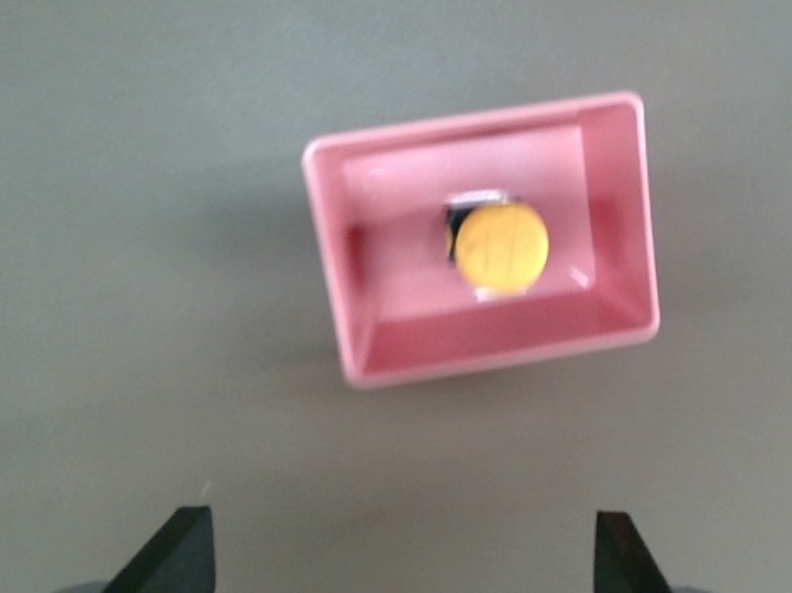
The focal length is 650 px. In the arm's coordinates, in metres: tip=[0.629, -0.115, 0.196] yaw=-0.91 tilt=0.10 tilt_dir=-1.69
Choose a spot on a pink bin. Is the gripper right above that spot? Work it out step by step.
Pink bin: pixel (409, 318)
Spot straight below the gripper: (403, 355)
Offset right in the image ≈ 0.004 m
Offset up in the image ≈ 0.008 m
Image right, in the arm's axes = (cos(yaw), sin(yaw)) = (cos(-0.91), sin(-0.91)) = (0.614, -0.790)
Image up, in the arm's axes = (-sin(yaw), cos(yaw)) = (0.790, 0.614)
Move = offset right × image right + offset up × image up = 0.004 × (0.614, -0.790) + 0.008 × (0.790, 0.614) = (0.009, 0.002) m
Target = tip + move = (0.629, -0.115) + (0.009, 0.002) = (0.638, -0.113) m
Distance to move = √(0.009² + 0.002²) = 0.009 m
Lined up (within 0.02 m)? 0.009 < 0.02, so yes
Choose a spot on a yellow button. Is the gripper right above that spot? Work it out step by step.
Yellow button: pixel (503, 242)
Spot straight below the gripper: (403, 355)
Offset right in the image ≈ 0.043 m
Offset up in the image ≈ 0.058 m
Image right, in the arm's axes = (cos(yaw), sin(yaw)) = (cos(-0.91), sin(-0.91)) = (0.614, -0.790)
Image up, in the arm's axes = (-sin(yaw), cos(yaw)) = (0.790, 0.614)
Move = offset right × image right + offset up × image up = 0.043 × (0.614, -0.790) + 0.058 × (0.790, 0.614) = (0.072, 0.002) m
Target = tip + move = (0.629, -0.115) + (0.072, 0.002) = (0.701, -0.113) m
Distance to move = √(0.072² + 0.002²) = 0.072 m
Lined up (within 0.02 m)? 0.072 ≥ 0.02, so no
